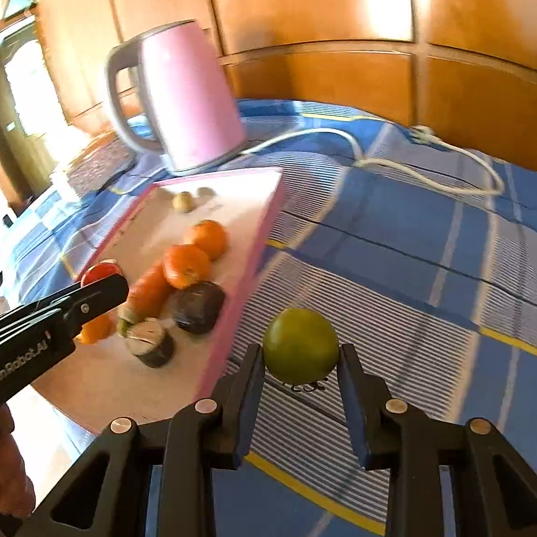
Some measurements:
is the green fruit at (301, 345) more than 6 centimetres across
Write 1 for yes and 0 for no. 0
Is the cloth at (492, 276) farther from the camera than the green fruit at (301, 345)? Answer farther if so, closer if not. farther
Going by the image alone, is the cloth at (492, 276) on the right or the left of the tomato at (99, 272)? right
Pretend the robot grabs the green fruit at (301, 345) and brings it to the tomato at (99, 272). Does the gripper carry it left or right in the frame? left
